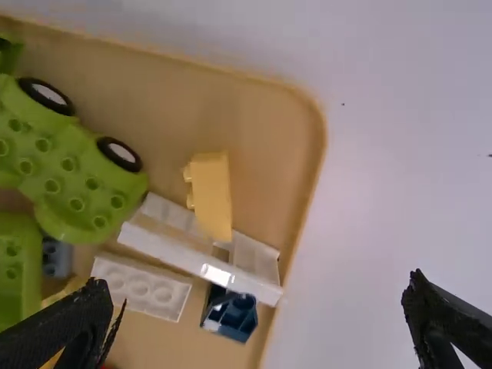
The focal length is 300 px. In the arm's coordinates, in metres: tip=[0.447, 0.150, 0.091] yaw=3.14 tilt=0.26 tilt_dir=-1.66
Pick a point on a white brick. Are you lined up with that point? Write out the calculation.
White brick: pixel (141, 287)
Where the gripper would land: (250, 206)
Error right in the picture ≈ -0.075 m
Error up in the picture ≈ -0.054 m
Picture right, in the arm's axes = (cos(yaw), sin(yaw)) = (cos(3.14), sin(3.14)) = (-1.000, 0.002)
Picture up, in the arm's axes = (-sin(yaw), cos(yaw)) = (-0.002, -1.000)
Move = error right · picture right + error up · picture up = -0.075 · (-1.000, 0.002) + (-0.054) · (-0.002, -1.000) = (0.075, 0.054) m
New position = tip + move = (0.447, 0.150) + (0.075, 0.054) = (0.522, 0.204) m
Distance to move = √(0.075² + 0.054²) = 0.092 m
Lined up (within 0.02 m)? 0.092 ≥ 0.02, so no
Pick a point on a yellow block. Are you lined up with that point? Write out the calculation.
Yellow block: pixel (210, 194)
Where the gripper would land: (250, 206)
Error right in the picture ≈ -0.022 m
Error up in the picture ≈ 0.015 m
Picture right, in the arm's axes = (cos(yaw), sin(yaw)) = (cos(3.14), sin(3.14)) = (-1.000, 0.002)
Picture up, in the arm's axes = (-sin(yaw), cos(yaw)) = (-0.002, -1.000)
Move = error right · picture right + error up · picture up = -0.022 · (-1.000, 0.002) + 0.015 · (-0.002, -1.000) = (0.022, -0.015) m
New position = tip + move = (0.447, 0.150) + (0.022, -0.015) = (0.469, 0.135) m
Distance to move = √(0.022² + (-0.015)²) = 0.027 m
Lined up (within 0.02 m)? 0.027 ≥ 0.02, so no
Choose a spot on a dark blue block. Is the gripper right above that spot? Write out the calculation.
Dark blue block: pixel (231, 314)
Where the gripper would land: (250, 206)
Error right in the picture ≈ -0.013 m
Error up in the picture ≈ -0.064 m
Picture right, in the arm's axes = (cos(yaw), sin(yaw)) = (cos(3.14), sin(3.14)) = (-1.000, 0.002)
Picture up, in the arm's axes = (-sin(yaw), cos(yaw)) = (-0.002, -1.000)
Move = error right · picture right + error up · picture up = -0.013 · (-1.000, 0.002) + (-0.064) · (-0.002, -1.000) = (0.013, 0.064) m
New position = tip + move = (0.447, 0.150) + (0.013, 0.064) = (0.460, 0.214) m
Distance to move = √(0.013² + 0.064²) = 0.065 m
Lined up (within 0.02 m)? 0.065 ≥ 0.02, so no
